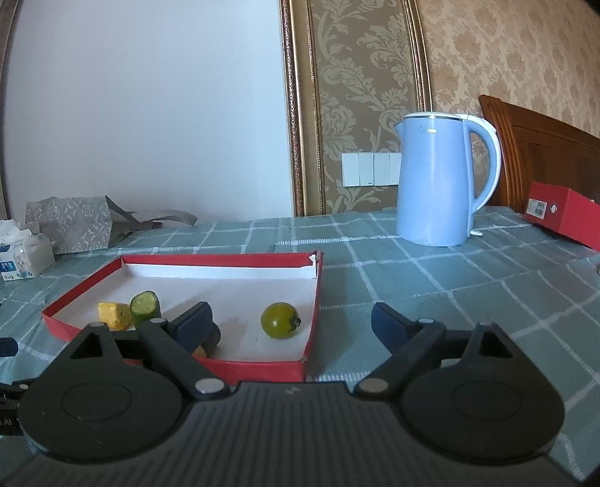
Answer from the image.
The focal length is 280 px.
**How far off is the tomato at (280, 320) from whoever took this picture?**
240 mm.

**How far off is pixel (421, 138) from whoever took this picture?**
426 mm.

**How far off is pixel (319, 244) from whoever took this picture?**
486 mm.

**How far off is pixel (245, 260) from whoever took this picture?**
368 mm.

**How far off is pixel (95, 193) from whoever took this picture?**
781 mm.

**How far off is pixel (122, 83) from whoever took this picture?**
678 mm.

